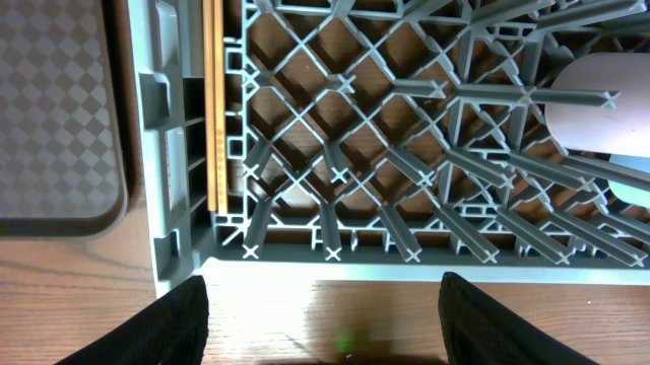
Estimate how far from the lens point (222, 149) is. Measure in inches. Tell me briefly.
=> Looking through the camera, point (222, 149) is about 10.2 in away.
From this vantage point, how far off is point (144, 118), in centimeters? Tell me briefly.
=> Point (144, 118) sits 17.7 cm from the camera.
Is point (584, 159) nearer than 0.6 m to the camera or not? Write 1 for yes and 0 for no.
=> 1
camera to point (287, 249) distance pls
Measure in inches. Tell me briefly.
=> Point (287, 249) lies at roughly 11.9 in from the camera.
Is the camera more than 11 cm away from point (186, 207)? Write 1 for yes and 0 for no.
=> 1
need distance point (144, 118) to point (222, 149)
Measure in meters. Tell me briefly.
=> Point (144, 118) and point (222, 149) sit about 0.085 m from each other.
